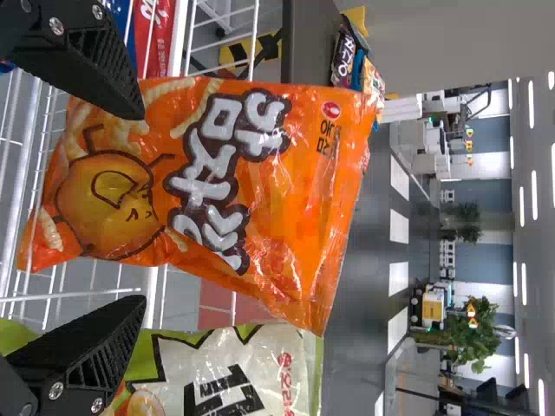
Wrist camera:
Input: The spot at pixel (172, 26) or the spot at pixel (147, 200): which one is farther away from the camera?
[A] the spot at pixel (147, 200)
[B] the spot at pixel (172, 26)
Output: [B]
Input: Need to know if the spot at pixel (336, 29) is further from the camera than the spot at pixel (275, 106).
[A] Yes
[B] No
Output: [A]
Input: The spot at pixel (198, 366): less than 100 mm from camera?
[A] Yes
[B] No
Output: [B]
